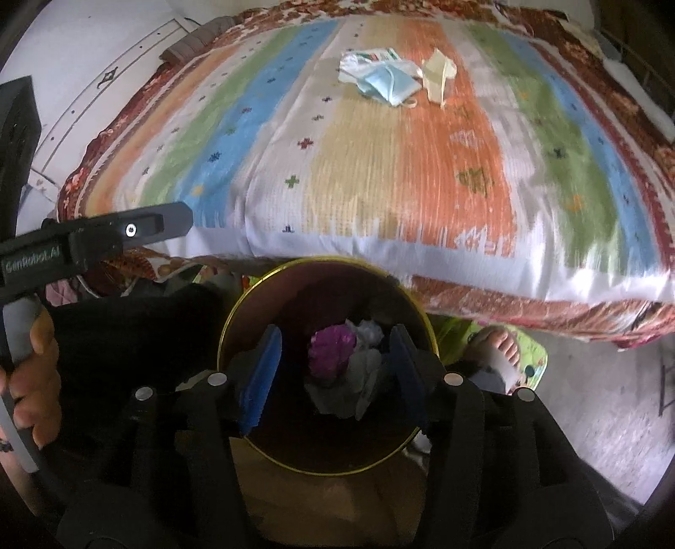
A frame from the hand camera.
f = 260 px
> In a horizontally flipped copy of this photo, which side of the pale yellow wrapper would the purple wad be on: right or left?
right
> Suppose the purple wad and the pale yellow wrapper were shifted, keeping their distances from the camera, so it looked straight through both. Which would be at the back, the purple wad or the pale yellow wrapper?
the purple wad
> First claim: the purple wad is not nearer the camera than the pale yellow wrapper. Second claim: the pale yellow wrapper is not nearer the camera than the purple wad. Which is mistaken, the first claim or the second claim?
the second claim
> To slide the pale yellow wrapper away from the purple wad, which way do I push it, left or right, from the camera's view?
right
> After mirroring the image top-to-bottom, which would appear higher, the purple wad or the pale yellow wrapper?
the purple wad
